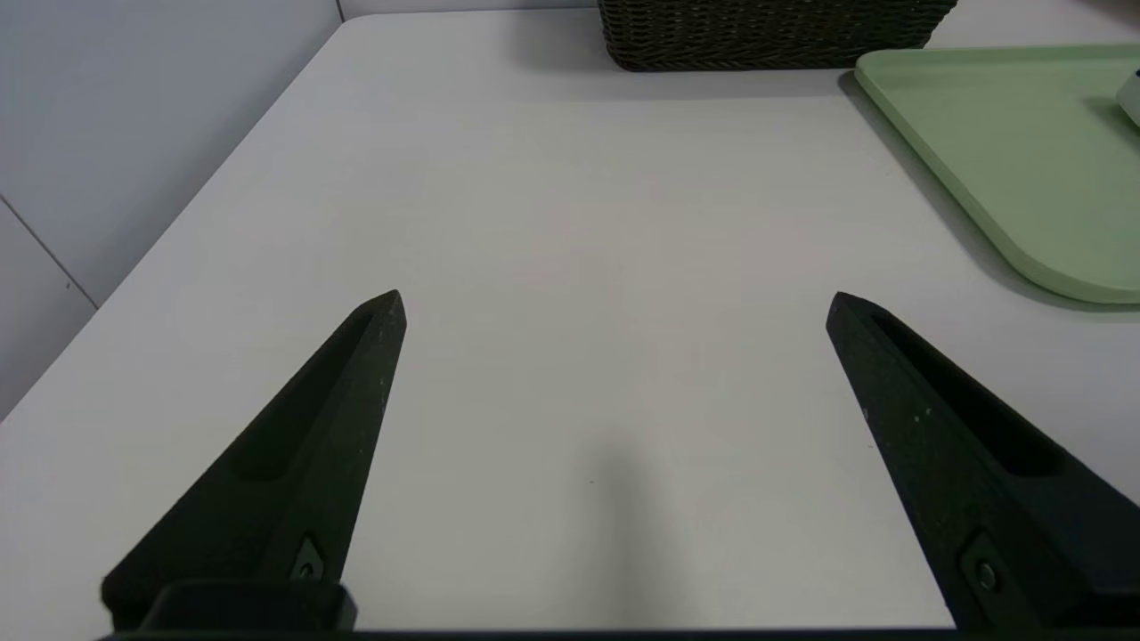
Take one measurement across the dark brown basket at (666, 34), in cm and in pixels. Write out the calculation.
Physical size ~ 23.6 cm
Edge pixels: (605, 35), (929, 35)
Apparent size = 929 - 605 = 324 px
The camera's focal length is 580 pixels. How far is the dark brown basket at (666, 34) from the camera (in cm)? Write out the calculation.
Distance = focal length * physical size / apparent size = 580 * 23.6 / 324 = 42.2 cm
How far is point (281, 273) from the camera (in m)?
0.28
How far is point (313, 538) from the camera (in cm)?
7.6
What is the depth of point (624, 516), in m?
0.18
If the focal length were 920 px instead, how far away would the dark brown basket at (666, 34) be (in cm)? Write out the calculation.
Distance = focal length * physical size / apparent size = 920 * 23.6 / 324 = 67.0 cm
